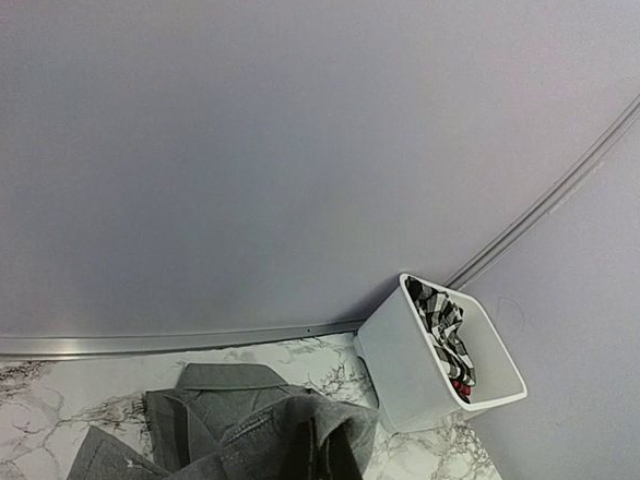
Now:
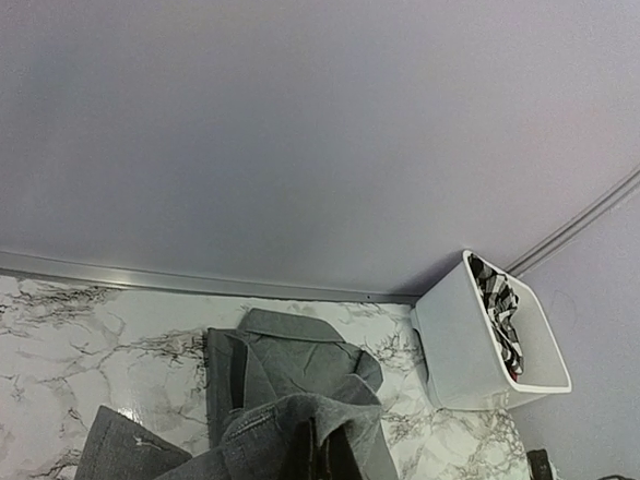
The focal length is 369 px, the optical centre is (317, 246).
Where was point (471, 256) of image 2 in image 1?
[408, 280]
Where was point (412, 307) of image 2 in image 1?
[354, 334]
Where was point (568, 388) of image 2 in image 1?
[523, 394]
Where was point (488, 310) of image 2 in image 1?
[432, 329]
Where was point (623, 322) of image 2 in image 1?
[571, 321]
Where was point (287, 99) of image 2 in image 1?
[190, 161]
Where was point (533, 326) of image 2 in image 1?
[481, 335]
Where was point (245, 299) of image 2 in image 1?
[180, 354]
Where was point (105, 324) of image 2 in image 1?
[43, 400]
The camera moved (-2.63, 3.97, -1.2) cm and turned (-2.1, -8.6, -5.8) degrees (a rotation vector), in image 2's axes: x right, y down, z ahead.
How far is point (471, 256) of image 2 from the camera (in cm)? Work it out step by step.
Match in image 1: (408, 280)
Lens distortion: too large to triangulate
Depth by eye ≈ 64.1 cm
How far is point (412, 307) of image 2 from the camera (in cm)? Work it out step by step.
Match in image 1: (354, 334)
Lens distortion: small
Without the rotation = (354, 334) rotated by (2.1, 8.6, 5.8) degrees = (402, 328)
Disparity in y = 328 − 307 = 21 px
Pixels from centre = 328 − 246 = 82 px
Depth = (focal length × move down − pixels from centre × move ahead) / disparity = (369 × 3.97 − 82 × (-1.2)) / 21 = (1464.93 − (-98.4)) / 21 = 1563.33 / 21 = 74.4 cm
